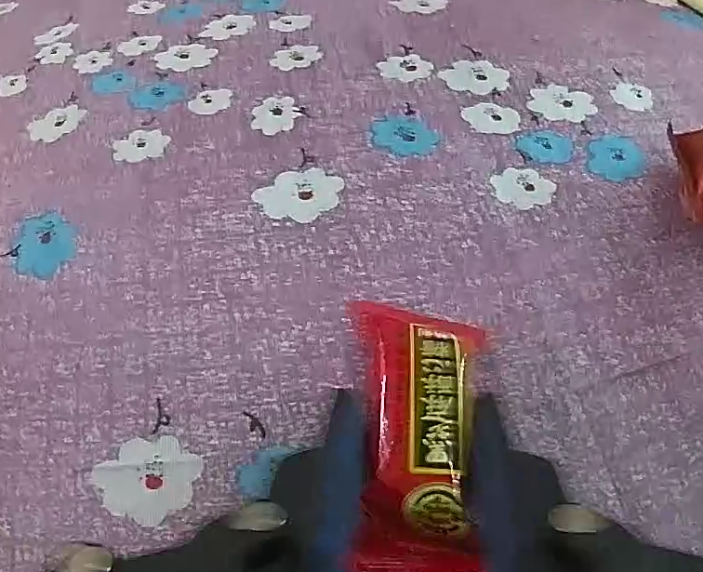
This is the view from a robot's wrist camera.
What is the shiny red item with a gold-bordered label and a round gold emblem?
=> A wrapped snack or candy
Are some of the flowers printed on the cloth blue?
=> Yes, some are blue.
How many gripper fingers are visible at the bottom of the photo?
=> There are two gripper fingers.
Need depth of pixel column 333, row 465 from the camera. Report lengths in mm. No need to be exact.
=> 96
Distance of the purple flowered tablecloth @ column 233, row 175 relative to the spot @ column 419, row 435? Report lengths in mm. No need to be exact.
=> 110
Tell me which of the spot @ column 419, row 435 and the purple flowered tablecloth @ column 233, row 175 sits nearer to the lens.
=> spot @ column 419, row 435
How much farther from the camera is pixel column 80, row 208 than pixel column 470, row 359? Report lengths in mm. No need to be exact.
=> 52
